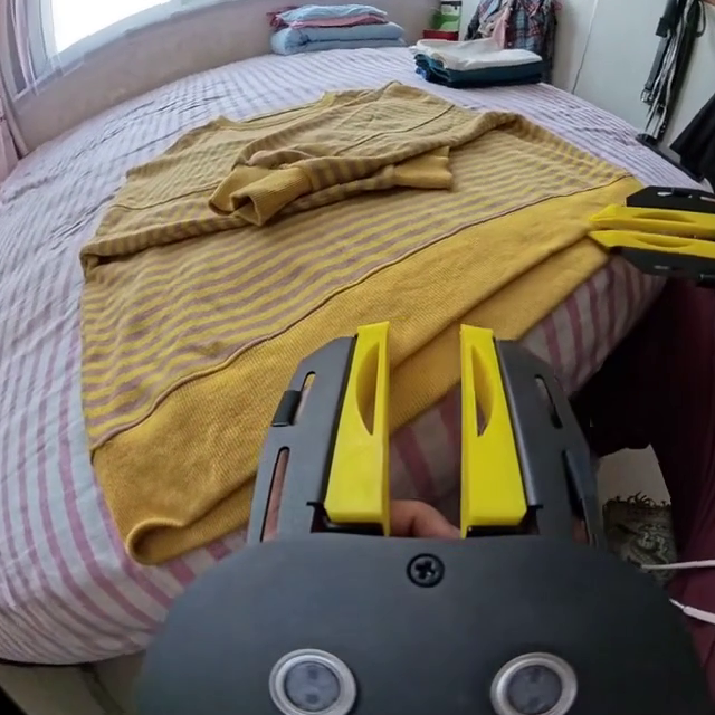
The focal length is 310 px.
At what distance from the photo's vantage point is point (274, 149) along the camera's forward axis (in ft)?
1.220

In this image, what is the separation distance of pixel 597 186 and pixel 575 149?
116 mm

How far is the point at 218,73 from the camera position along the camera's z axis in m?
0.969

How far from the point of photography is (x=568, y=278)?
217 mm

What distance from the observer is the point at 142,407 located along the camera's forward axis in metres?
0.198

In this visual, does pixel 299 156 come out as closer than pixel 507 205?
No

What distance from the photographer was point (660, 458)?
33.3cm

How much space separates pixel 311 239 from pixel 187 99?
99.9cm

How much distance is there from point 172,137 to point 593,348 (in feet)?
2.882

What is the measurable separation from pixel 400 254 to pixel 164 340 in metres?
0.203

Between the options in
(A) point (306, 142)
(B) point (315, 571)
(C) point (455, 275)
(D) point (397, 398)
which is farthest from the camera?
(A) point (306, 142)

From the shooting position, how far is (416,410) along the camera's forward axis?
7.57 inches

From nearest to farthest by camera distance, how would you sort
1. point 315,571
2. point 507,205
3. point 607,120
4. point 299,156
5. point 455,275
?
1. point 315,571
2. point 455,275
3. point 507,205
4. point 299,156
5. point 607,120

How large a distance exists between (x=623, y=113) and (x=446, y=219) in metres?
1.536

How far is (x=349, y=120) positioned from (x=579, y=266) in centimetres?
44.2

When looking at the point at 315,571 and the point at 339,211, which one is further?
the point at 339,211

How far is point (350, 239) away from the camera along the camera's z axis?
0.882 ft

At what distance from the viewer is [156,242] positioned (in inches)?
11.94

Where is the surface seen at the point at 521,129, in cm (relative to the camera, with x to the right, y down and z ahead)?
(27.3, -40.0, 40.6)

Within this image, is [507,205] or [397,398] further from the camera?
[507,205]

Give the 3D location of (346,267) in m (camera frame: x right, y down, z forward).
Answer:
(-0.010, -0.072, 0.247)

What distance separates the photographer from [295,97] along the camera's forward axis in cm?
58.2

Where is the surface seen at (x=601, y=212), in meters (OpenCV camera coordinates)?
(0.245, -0.146, 0.234)
